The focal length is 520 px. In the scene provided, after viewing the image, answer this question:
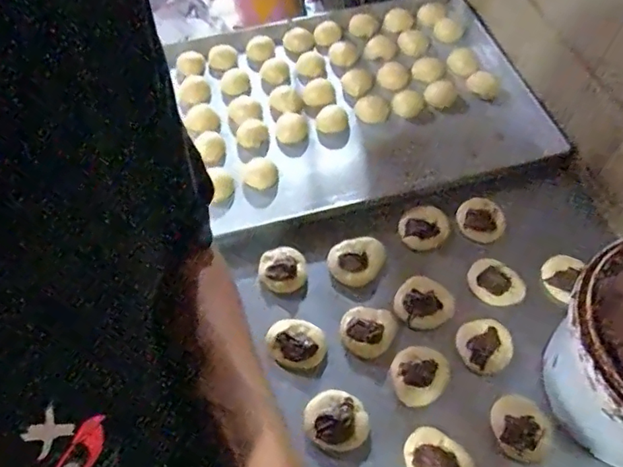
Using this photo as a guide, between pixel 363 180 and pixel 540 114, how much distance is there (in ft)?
1.016

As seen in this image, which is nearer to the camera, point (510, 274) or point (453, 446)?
point (453, 446)

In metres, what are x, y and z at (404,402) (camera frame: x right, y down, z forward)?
(0.109, 0.200, 0.612)

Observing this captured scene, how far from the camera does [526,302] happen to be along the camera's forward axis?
67.8 cm

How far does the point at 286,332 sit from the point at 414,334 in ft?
0.533

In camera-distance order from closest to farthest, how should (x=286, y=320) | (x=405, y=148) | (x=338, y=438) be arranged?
1. (x=338, y=438)
2. (x=286, y=320)
3. (x=405, y=148)

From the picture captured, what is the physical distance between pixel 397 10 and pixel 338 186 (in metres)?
0.435

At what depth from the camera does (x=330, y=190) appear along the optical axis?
0.786 metres

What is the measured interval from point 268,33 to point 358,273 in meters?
0.558

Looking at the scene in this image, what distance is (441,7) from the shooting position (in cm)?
105.4

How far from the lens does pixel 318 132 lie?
0.869 meters

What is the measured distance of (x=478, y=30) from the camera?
0.974 meters

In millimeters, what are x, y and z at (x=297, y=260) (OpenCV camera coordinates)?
(-20, 37, 714)

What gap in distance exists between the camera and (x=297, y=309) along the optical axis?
27.36 inches

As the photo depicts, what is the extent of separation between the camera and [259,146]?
33.36 inches

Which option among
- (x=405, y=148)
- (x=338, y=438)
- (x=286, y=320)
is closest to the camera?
(x=338, y=438)

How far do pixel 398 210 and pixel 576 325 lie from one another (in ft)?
1.040

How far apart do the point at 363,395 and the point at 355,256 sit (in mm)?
188

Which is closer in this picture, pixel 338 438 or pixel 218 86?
pixel 338 438

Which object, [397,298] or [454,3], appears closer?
[397,298]

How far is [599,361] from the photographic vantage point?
47.2 centimetres

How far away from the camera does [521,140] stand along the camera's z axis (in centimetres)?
83.9

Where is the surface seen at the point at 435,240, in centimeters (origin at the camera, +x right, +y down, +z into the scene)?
(17.5, 1.0, 73.1)
